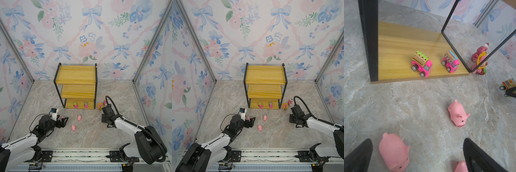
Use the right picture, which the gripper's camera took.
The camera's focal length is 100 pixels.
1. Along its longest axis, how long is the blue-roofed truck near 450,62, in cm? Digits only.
5
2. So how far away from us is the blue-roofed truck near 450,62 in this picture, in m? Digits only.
0.26
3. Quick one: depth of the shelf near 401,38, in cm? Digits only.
28
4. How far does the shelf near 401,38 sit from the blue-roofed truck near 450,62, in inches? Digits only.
6
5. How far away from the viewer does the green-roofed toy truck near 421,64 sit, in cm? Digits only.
21
